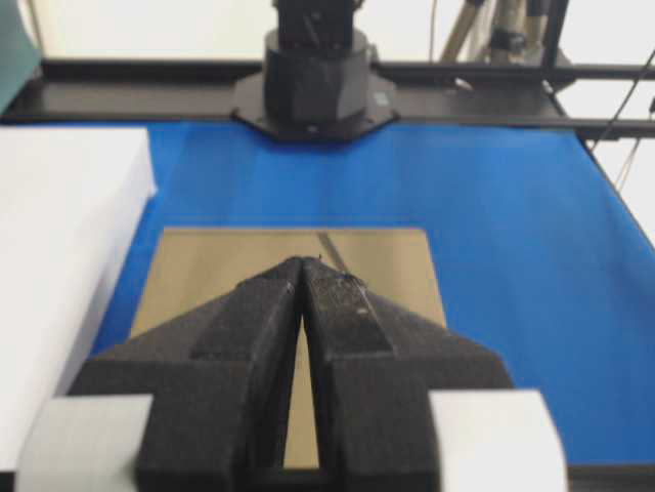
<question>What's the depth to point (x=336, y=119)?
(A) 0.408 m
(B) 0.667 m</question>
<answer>B</answer>
